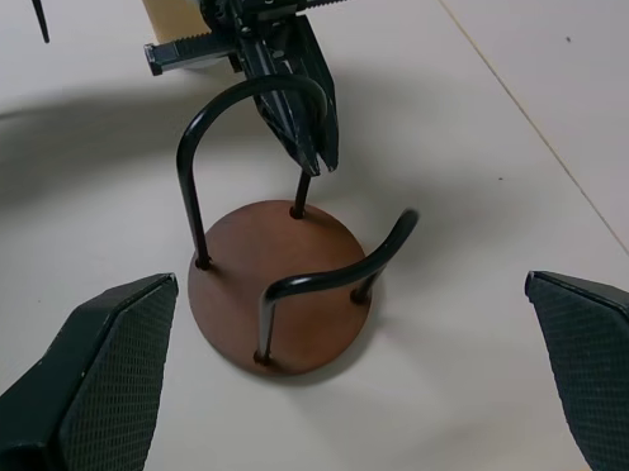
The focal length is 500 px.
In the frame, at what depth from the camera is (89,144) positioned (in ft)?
1.099

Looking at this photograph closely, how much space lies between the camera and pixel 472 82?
393 millimetres

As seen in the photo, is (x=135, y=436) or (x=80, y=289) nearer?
(x=135, y=436)

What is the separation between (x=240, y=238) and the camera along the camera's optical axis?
0.988ft

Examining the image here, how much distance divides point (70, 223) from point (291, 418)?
7.08 inches

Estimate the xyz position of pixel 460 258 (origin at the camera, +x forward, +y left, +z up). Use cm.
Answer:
(31.8, -9.2, -1.5)

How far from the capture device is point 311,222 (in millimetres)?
310

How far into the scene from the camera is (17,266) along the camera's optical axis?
29.2 centimetres

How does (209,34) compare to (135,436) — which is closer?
(135,436)

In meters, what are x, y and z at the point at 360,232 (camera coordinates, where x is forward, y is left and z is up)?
(0.319, -0.029, 0.002)

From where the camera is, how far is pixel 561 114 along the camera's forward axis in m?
0.386

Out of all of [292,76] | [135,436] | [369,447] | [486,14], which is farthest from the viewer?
[486,14]

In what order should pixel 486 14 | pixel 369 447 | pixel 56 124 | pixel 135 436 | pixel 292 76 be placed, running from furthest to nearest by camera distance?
1. pixel 486 14
2. pixel 56 124
3. pixel 369 447
4. pixel 292 76
5. pixel 135 436

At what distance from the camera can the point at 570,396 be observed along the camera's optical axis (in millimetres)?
90

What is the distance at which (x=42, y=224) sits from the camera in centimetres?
30.5

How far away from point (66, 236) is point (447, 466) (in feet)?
0.840

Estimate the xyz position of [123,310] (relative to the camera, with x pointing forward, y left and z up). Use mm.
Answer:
(76, 29, -12)

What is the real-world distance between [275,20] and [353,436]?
0.212 metres

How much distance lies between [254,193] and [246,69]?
103 mm

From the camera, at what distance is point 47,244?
0.984 feet

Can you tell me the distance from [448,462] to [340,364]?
0.075m

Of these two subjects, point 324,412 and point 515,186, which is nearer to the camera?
point 324,412

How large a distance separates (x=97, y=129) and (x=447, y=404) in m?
0.286
